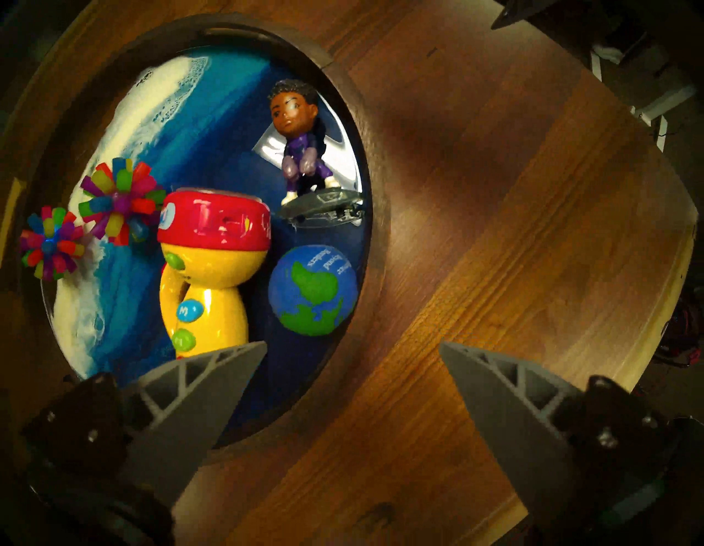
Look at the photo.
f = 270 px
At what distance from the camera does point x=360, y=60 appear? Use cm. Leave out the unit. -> 23.9
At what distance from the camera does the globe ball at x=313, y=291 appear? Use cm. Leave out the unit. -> 16.7
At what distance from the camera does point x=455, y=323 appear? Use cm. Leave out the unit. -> 23.6
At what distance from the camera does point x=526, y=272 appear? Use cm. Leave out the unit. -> 23.3
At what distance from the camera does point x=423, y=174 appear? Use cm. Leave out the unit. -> 23.7
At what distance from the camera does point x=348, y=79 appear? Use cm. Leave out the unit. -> 19.1
